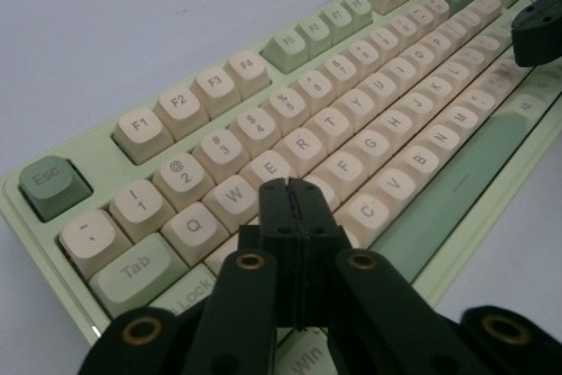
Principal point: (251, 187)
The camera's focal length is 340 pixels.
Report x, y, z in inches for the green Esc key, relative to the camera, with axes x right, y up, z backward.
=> -2.7, 0.0, -4.6
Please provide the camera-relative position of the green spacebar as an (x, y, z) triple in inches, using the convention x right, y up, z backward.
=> 2.4, -0.7, -5.0
